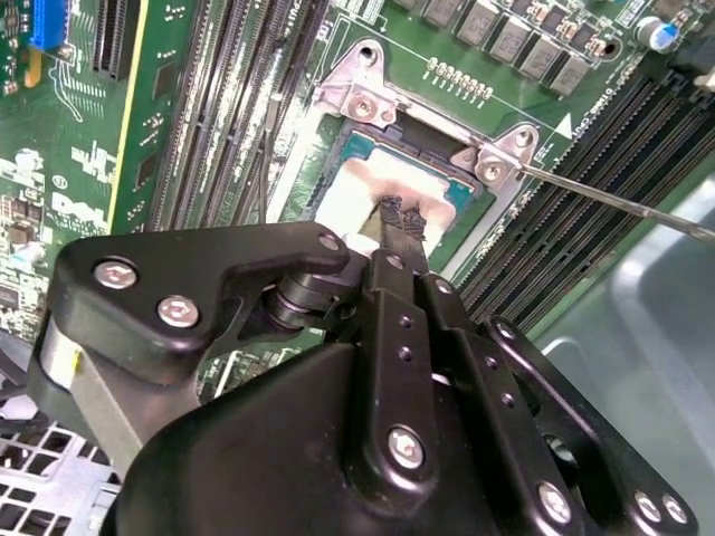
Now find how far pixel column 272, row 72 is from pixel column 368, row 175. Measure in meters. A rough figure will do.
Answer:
0.04
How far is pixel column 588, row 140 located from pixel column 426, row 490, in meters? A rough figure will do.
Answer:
0.13
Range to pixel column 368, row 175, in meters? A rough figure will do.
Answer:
0.15
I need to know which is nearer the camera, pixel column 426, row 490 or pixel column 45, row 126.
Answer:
pixel column 426, row 490
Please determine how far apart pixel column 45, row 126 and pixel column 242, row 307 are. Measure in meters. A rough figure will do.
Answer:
0.11
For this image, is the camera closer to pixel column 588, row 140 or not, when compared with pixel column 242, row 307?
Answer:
no
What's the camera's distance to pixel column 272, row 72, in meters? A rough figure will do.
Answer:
0.13
